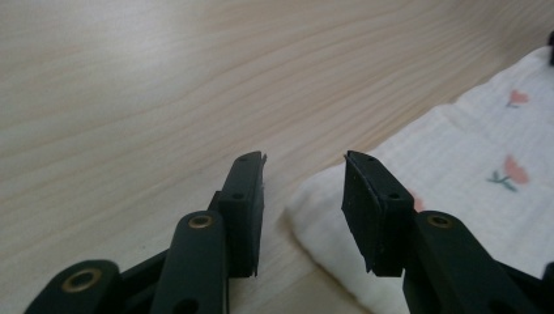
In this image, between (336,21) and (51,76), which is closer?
(51,76)

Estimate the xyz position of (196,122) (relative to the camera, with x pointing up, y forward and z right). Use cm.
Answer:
(1.7, 13.8, -3.9)

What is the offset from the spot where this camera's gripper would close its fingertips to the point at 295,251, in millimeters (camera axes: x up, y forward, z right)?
(-31, 2, -2)

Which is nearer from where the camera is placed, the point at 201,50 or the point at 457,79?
the point at 201,50

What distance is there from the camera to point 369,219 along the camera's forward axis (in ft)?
0.252

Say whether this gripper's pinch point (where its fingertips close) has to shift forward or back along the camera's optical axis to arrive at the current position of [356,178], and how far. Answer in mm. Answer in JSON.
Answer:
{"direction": "back", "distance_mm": 27}

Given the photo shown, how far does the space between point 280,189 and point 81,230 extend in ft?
0.256

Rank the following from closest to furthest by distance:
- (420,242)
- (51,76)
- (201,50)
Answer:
(420,242) → (51,76) → (201,50)

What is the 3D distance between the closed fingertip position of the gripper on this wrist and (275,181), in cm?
2.0

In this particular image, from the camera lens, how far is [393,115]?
0.172 metres

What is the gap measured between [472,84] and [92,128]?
246 mm

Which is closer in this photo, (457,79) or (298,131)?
(298,131)

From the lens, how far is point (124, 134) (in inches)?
4.96

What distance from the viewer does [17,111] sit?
0.394 ft

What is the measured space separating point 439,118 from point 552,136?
90mm

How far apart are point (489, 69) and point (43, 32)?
303 mm

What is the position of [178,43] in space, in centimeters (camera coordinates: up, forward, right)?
(6.6, 16.3, -5.7)

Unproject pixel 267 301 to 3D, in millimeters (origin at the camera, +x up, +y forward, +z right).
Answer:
(-53, 103, -4)

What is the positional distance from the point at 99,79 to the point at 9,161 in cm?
5.2

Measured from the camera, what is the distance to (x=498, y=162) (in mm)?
171

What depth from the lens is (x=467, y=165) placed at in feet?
0.536

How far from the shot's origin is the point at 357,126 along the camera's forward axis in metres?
0.161

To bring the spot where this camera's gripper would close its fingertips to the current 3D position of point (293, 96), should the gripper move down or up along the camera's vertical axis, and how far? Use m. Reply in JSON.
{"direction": "up", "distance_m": 0.042}

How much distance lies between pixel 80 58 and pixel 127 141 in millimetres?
58

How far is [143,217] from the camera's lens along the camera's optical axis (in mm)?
109

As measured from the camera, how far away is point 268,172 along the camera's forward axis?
132 mm

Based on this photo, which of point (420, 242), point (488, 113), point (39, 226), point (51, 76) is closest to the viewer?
point (420, 242)
